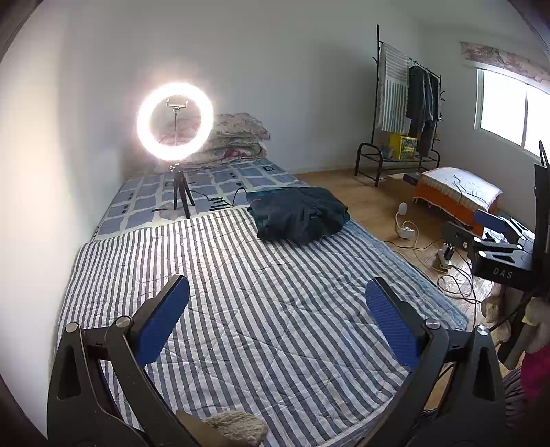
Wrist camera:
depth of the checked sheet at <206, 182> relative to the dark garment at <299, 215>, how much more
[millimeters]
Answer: 428
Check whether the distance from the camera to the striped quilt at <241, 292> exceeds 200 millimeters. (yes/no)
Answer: yes
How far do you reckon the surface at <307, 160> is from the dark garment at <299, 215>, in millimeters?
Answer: 1567
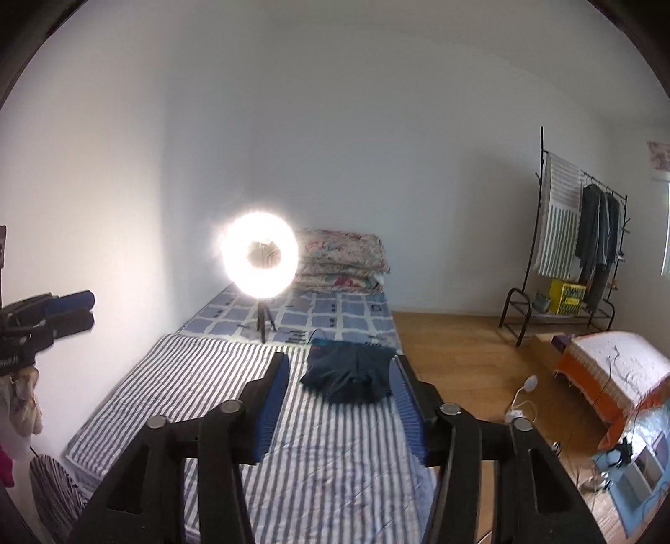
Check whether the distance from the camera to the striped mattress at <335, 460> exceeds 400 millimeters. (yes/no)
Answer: yes
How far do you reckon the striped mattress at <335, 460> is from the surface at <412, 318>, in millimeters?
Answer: 1659
